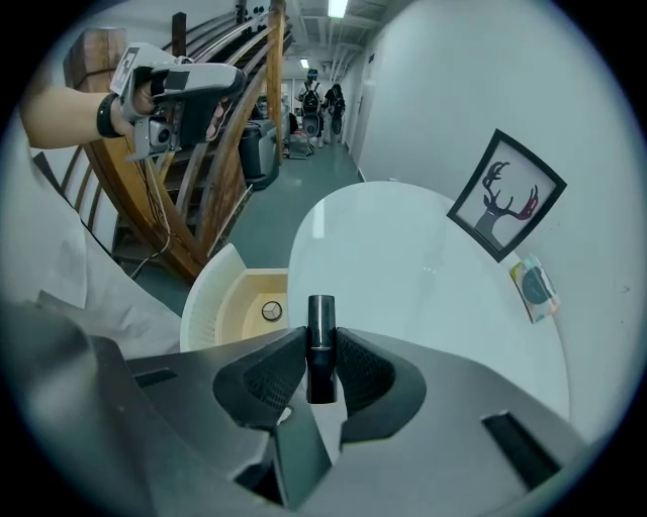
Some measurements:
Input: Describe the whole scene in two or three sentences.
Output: A gripper is seen over a glossy white table with a rounded edge, with a cream-coloured container beside it and a framed deer picture on the right. On the left, a person's hand holds a grey handheld device in front of a wooden staircase. A corridor with a greenish floor and white walls stretches into the background.
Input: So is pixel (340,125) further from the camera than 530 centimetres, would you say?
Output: Nope
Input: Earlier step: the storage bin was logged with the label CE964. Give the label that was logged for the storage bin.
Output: The storage bin's label was CE964.
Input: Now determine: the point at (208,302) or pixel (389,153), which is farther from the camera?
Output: pixel (389,153)
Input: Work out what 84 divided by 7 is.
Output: It is 12.
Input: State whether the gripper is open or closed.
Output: The gripper is closed around a dark cylindrical object.
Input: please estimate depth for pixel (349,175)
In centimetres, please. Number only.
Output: 206.5
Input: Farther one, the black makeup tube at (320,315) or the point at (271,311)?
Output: point at (271,311)
